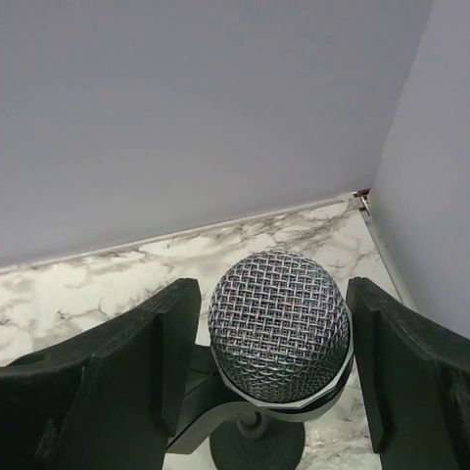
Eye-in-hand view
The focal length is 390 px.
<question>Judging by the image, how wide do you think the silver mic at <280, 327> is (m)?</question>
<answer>0.046</answer>
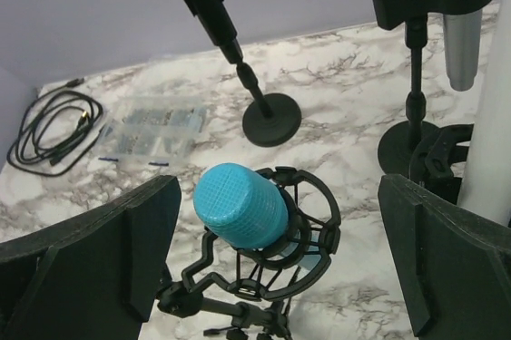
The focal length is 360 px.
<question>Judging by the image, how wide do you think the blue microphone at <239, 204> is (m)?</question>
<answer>0.040</answer>
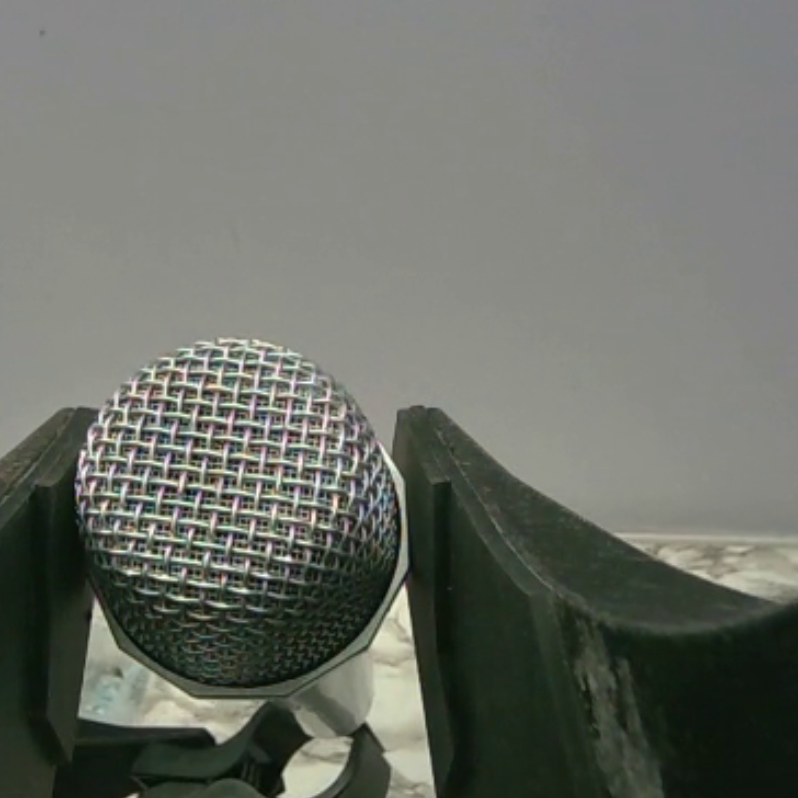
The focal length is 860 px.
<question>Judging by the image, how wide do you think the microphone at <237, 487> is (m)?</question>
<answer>0.045</answer>
